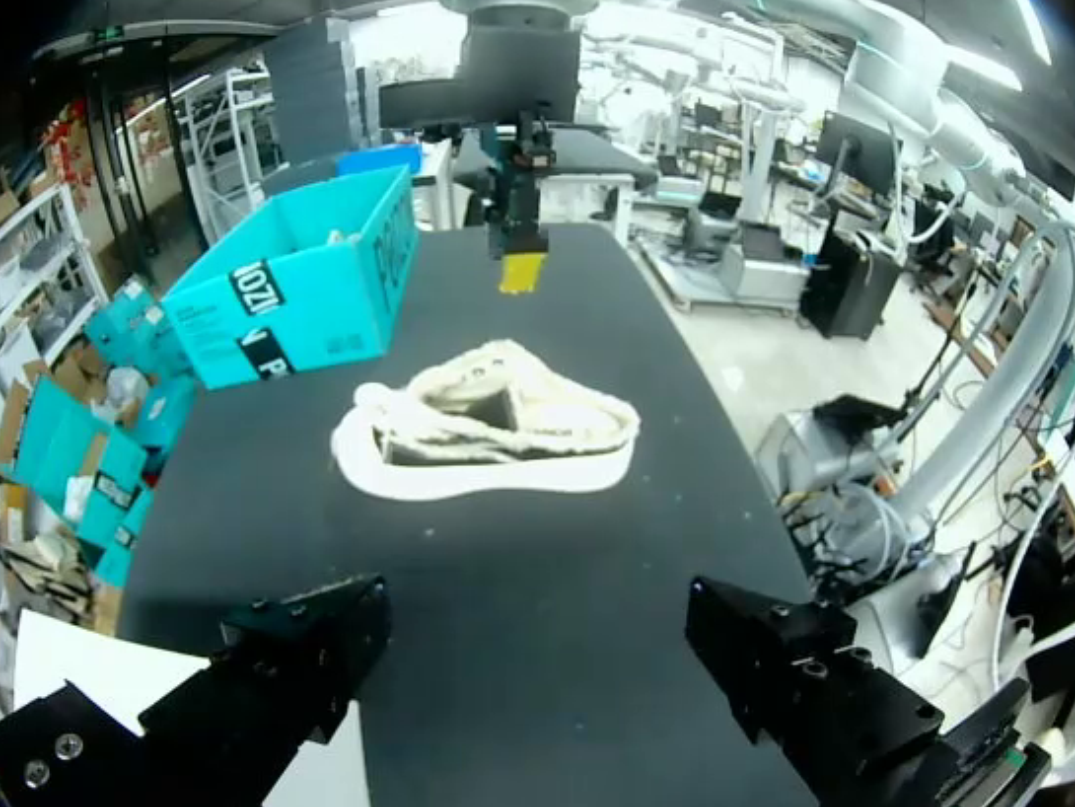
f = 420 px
<question>I want a half-size crop that excludes the shoebox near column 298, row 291. Which half do I discard, right or left? Return JSON.</question>
<answer>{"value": "left"}</answer>
<question>If the shoe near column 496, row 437 were mistakenly moved to exactly where the shoebox is, would it shift to the left or right? Return JSON.</question>
<answer>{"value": "left"}</answer>
<question>To crop the shoebox out of the photo while keeping the shoe, which edge should you trim from: top or bottom? Return JSON.</question>
<answer>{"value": "top"}</answer>
